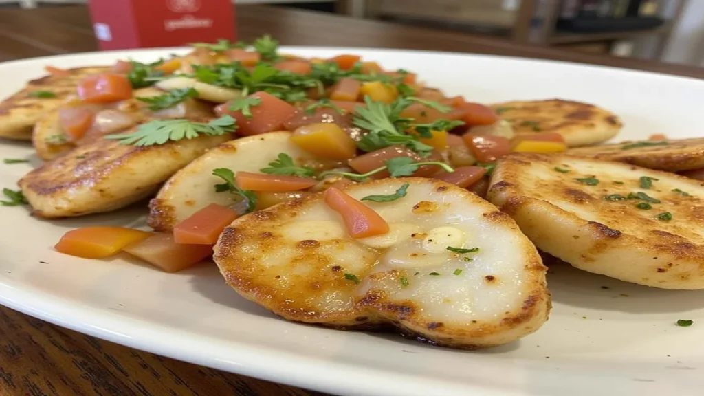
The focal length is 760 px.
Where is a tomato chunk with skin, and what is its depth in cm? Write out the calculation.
Pixel: (98, 241)
Edge pixels: (54, 247), (151, 234)
Span in the image = sqrt((151 - 54)^2 + (247 - 234)^2) = 98 px
Physical span ≈ 2.6 cm
Depth = focal length * physical span / span in the image = 760 * 2.6 / 98 = 20.2 cm
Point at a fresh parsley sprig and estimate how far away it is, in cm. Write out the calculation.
Pixel: (392, 169)
Edge pixels: (318, 176), (450, 166)
Span in the image = sqrt((450 - 318)^2 + (176 - 166)^2) = 132 px
Physical span ≈ 3.7 cm
Depth = focal length * physical span / span in the image = 760 * 3.7 / 132 = 21.3 cm
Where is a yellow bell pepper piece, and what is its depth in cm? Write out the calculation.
Pixel: (539, 146)
Edge pixels: (513, 147), (566, 146)
Span in the image = sqrt((566 - 513)^2 + (147 - 146)^2) = 53 px
Physical span ≈ 1.7 cm
Depth = focal length * physical span / span in the image = 760 * 1.7 / 53 = 24.4 cm
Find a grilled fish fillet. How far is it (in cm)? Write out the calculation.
Pixel: (394, 265)
Edge pixels: (216, 249), (544, 280)
Span in the image = sqrt((544 - 216)^2 + (280 - 249)^2) = 329 px
Physical span ≈ 7.5 cm
Depth = focal length * physical span / span in the image = 760 * 7.5 / 329 = 17.3 cm
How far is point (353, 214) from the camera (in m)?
0.185
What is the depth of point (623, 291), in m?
0.195
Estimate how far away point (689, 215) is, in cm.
19.9
